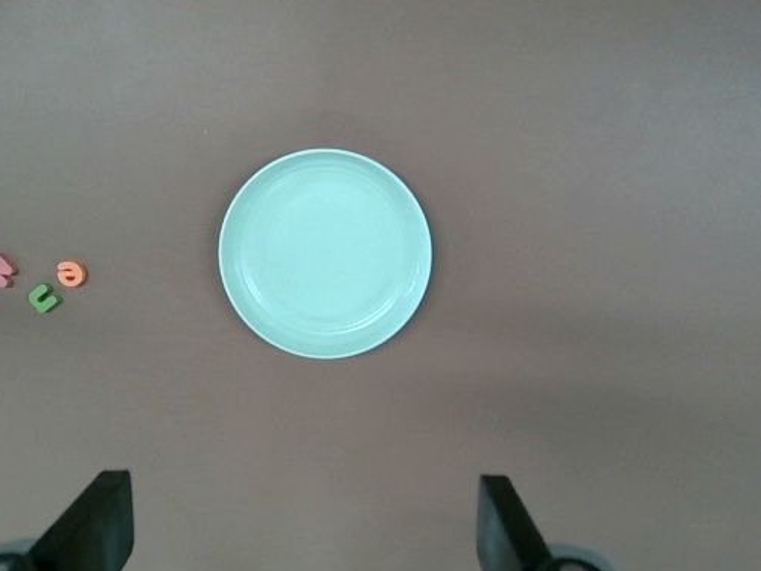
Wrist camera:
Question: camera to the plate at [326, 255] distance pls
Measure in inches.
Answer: 22.4 in

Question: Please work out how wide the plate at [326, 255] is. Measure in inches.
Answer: 7.8 in

